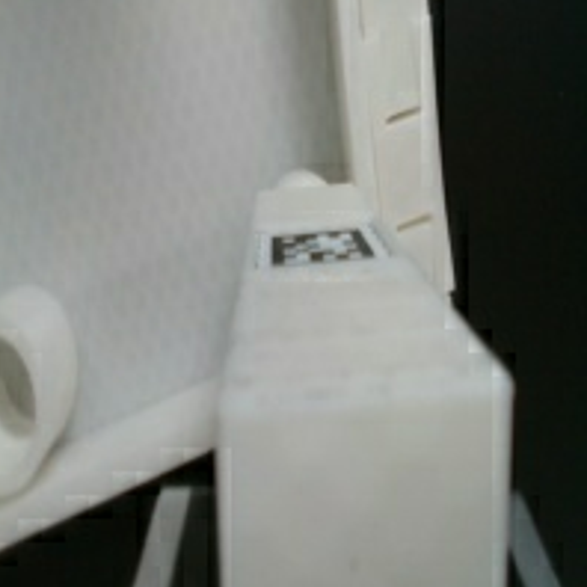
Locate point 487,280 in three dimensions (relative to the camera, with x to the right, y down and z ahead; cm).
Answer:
(7.8, -0.3, 18.5)

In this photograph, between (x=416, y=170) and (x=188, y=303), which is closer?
(x=416, y=170)

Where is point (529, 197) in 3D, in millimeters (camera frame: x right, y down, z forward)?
(93, -21, 182)

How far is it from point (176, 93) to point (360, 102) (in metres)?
0.067

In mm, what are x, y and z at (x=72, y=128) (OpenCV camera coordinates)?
(-79, -33, 169)

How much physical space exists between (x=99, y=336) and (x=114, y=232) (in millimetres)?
23

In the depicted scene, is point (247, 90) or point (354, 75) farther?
point (247, 90)

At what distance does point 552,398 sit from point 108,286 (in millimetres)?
179

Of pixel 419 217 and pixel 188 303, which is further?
pixel 188 303

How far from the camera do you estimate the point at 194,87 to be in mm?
169

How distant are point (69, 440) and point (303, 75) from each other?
118 millimetres

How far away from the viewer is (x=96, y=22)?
0.165m

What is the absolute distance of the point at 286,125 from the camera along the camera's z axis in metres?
0.172

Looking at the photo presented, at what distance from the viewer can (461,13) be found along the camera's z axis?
173mm

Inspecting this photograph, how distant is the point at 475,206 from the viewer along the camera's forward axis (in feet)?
0.595

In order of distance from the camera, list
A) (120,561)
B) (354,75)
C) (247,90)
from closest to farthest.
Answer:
(354,75) → (247,90) → (120,561)

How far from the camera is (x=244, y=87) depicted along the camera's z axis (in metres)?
0.170

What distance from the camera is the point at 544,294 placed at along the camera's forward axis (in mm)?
187

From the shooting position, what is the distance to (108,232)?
0.572 feet

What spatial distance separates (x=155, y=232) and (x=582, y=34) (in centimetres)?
16.8

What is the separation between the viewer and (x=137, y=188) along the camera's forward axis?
0.567ft

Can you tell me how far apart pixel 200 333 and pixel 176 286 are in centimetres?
1.3

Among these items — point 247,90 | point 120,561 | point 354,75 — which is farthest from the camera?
point 120,561
